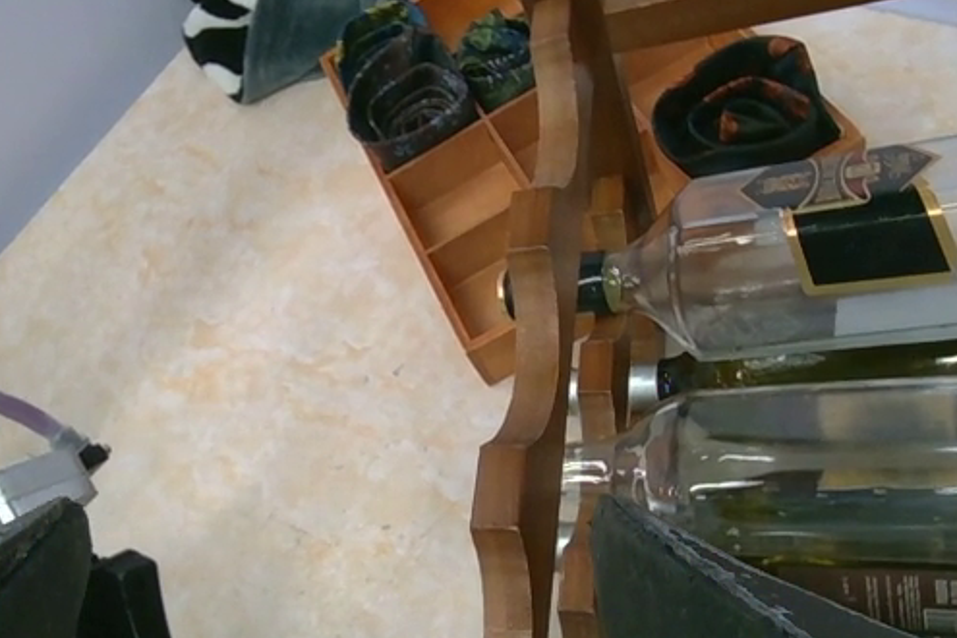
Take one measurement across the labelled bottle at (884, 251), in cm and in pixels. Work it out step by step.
Actual size ≈ 7.5 cm
Endpoints: (874, 150), (893, 342)
Size in the image = √((893 - 874)² + (342 - 150)²) = 193 px
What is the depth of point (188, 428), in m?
0.665
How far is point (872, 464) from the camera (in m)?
0.330
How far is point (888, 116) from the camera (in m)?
0.526
